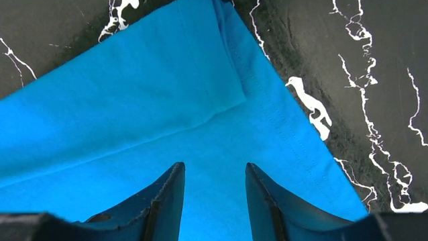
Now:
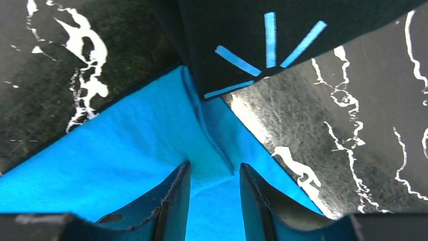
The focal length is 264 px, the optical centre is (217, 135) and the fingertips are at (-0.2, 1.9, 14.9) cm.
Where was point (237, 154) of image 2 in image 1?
[253, 80]
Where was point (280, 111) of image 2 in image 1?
[296, 38]
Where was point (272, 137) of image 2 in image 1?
[287, 66]
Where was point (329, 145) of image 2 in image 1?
[342, 80]
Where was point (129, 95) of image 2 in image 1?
[158, 9]
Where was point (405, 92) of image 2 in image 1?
[420, 32]
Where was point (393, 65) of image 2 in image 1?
[408, 0]
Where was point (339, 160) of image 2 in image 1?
[352, 99]
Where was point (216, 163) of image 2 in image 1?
[232, 87]
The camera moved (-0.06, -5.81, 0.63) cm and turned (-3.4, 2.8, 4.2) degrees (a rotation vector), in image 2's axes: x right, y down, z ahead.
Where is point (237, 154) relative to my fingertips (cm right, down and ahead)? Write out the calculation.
Same point in image 1: (253, 80)
Lens distortion: small
Without the rotation = (253, 80) rotated by (3.4, -2.8, -4.2) degrees = (236, 62)
Shift in y = 62 − 154 = -92 px
Pixels from centre = 62 − 135 = -73 px
Depth = (focal length × move down − pixels from centre × move ahead) ÷ shift = (264 × (-5.81) − (-73) × 0.63) ÷ (-92) = (-1533.84 − (-45.99)) ÷ (-92) = -1487.85 ÷ (-92) = 16.2 cm
Right of the camera = (x − centre x) × depth ÷ focal length = (237 − 217) × 16.2 ÷ 264 = 1.2 cm
Down from the camera = (y − centre y) × depth ÷ focal length = (154 − 135) × 16.2 ÷ 264 = 1.2 cm
From the fingertips = (right, down, depth) − fingertips = (1.2, 1.2, 16.2) − (-0.2, 1.9, 14.9) = (1.4, -0.7, 1.3) cm
Would closing now pinch that exact spot? maybe
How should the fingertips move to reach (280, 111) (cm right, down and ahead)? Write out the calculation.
Same point in image 1: (296, 38)
Lens distortion: small
Without the rotation = (296, 38) rotated by (3.4, -2.8, -4.2) degrees = (276, 16)
Shift in y = 16 − 111 = -95 px
Pixels from centre = 16 − 135 = -119 px
Depth = (focal length × move down − pixels from centre × move ahead) ÷ shift = (264 × (-5.81) − (-119) × 0.63) ÷ (-95) = (-1533.84 − (-74.97)) ÷ (-95) = -1458.87 ÷ (-95) = 15.4 cm
Right of the camera = (x − centre x) × depth ÷ focal length = (280 − 217) × 15.4 ÷ 264 = 3.7 cm
Down from the camera = (y − centre y) × depth ÷ focal length = (111 − 135) × 15.4 ÷ 264 = -1.4 cm
From the fingertips = (right, down, depth) − fingertips = (3.7, -1.4, 15.4) − (-0.2, 1.9, 14.9) = (3.9, -3.3, 0.5) cm
Would closing now pinch that exact spot? no
